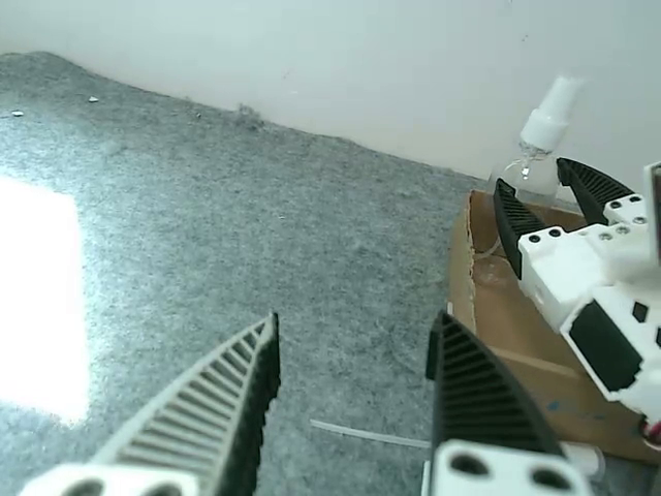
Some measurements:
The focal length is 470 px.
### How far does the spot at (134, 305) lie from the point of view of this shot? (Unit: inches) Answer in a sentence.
In this image, the depth of the spot at (134, 305) is roughly 10 in.

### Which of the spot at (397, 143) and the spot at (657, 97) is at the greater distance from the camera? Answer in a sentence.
Between the spot at (397, 143) and the spot at (657, 97), the more distant from the lens is the spot at (397, 143).

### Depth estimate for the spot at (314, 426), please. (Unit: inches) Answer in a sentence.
Seen from the camera, the spot at (314, 426) lies at a depth of 9 in.

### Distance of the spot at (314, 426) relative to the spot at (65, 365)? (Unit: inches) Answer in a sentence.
The spot at (314, 426) lies at a distance from the spot at (65, 365) of about 5 in.

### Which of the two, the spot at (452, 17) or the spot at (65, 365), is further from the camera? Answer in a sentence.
From the camera's viewpoint, the farther of the spot at (452, 17) and the spot at (65, 365) is the spot at (452, 17).

